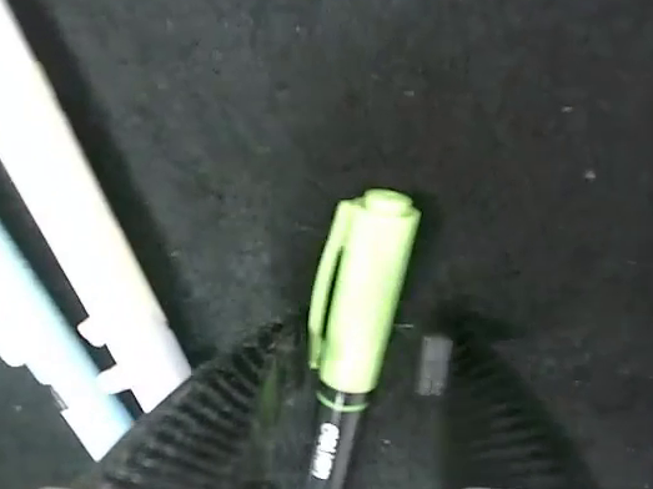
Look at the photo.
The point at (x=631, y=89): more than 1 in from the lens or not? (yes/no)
Yes
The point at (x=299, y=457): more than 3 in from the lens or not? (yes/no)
Yes
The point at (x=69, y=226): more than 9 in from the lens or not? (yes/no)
No
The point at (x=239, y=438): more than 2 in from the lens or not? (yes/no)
Yes
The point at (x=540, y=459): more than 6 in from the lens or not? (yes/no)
No
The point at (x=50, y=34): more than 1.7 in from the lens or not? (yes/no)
Yes
